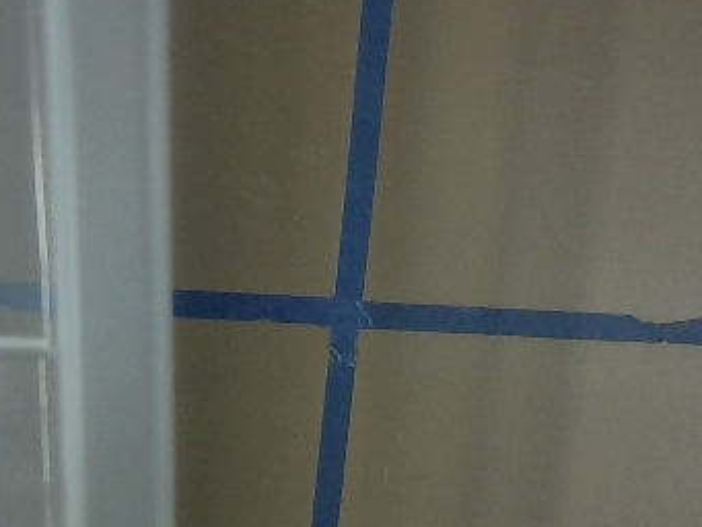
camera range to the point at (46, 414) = 32.2 cm.
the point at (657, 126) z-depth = 33.3 cm.
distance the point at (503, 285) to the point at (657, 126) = 7.3 cm.
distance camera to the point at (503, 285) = 33.8 cm.
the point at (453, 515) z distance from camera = 35.6 cm.
